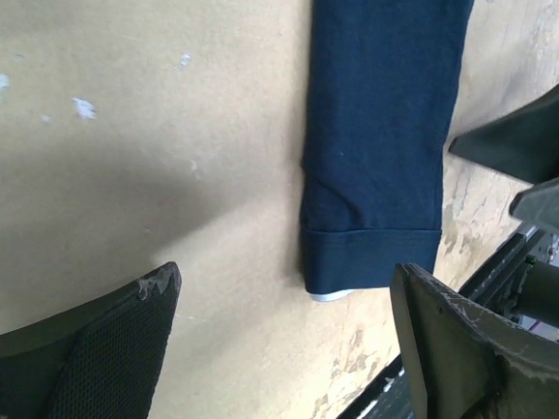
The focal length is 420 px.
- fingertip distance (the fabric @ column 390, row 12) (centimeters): 12.6
